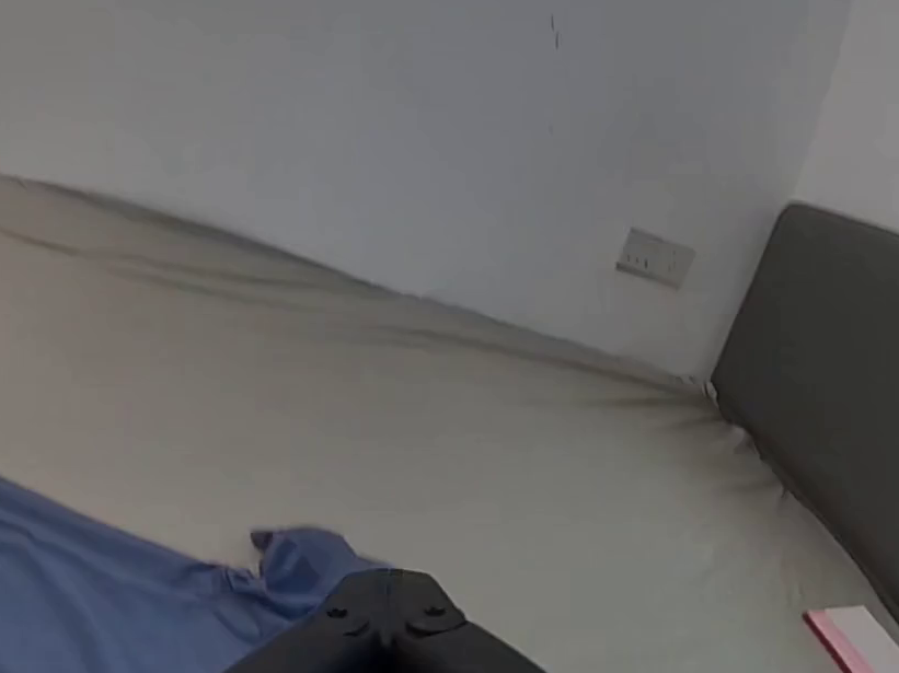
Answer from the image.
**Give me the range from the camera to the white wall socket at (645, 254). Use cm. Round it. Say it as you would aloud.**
one hundred thirty-five centimetres

